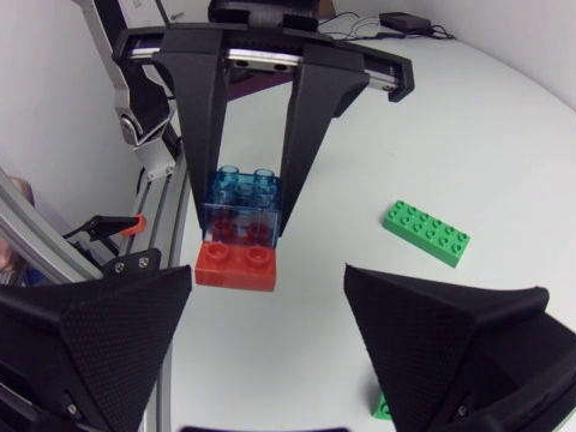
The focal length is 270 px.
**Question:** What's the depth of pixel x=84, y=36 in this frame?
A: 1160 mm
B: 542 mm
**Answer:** A

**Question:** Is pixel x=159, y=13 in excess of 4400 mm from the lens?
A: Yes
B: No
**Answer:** B

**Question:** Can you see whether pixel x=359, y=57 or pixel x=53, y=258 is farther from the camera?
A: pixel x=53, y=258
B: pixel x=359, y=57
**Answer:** A

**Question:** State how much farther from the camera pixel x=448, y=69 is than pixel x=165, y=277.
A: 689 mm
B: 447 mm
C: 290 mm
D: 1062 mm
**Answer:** B

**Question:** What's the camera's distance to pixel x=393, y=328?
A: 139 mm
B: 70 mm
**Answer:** B

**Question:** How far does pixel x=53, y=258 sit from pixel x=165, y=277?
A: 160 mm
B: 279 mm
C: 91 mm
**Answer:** A

